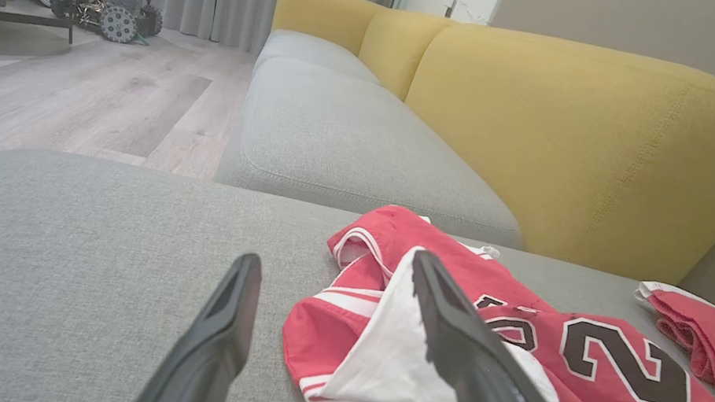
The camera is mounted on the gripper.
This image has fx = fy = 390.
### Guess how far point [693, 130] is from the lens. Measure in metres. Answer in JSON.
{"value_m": 0.611}

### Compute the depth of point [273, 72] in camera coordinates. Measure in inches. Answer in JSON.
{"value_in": 45.8}

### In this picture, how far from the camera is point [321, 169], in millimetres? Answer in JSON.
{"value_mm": 620}

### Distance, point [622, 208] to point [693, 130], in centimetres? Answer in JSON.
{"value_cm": 14.8}

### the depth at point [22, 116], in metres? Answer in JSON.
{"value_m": 1.140}

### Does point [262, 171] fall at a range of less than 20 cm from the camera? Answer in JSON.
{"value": false}

